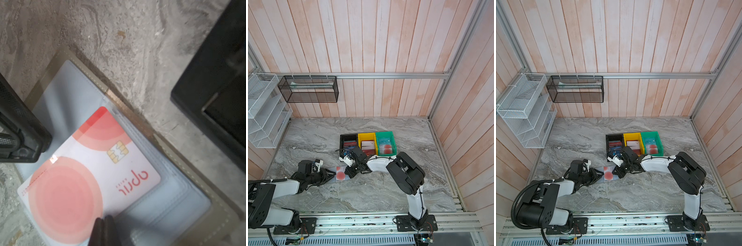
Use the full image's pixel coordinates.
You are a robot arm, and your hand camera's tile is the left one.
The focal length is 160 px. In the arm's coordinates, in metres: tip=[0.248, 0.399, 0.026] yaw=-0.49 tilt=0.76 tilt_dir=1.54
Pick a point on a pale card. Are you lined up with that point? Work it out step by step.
Pale card: pixel (82, 192)
Going straight down, the gripper lands at: (107, 219)
Offset right in the image ≈ -0.012 m
Offset up in the image ≈ 0.018 m
Image right, in the arm's axes = (cos(yaw), sin(yaw)) = (cos(-0.49), sin(-0.49)) = (0.882, -0.471)
Image up, in the arm's axes = (-sin(yaw), cos(yaw)) = (0.471, 0.882)
Move = offset right · image right + offset up · image up = -0.012 · (0.882, -0.471) + 0.018 · (0.471, 0.882) = (-0.002, 0.022) m
Target = tip + move = (0.248, 0.399) + (-0.002, 0.022) = (0.246, 0.421) m
Length of the move = √((-0.002)² + 0.022²) = 0.022 m
Lined up (within 0.02 m)? 0.022 ≥ 0.02, so no
